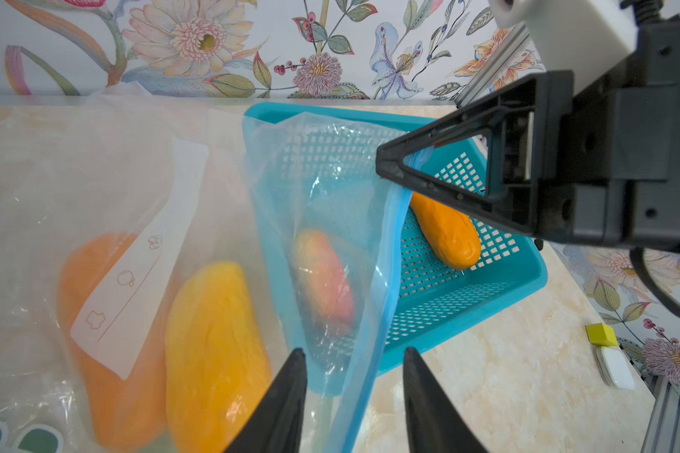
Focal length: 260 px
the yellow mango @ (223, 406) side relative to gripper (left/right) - left
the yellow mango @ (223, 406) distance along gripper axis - 0.017 metres
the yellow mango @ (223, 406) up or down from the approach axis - down
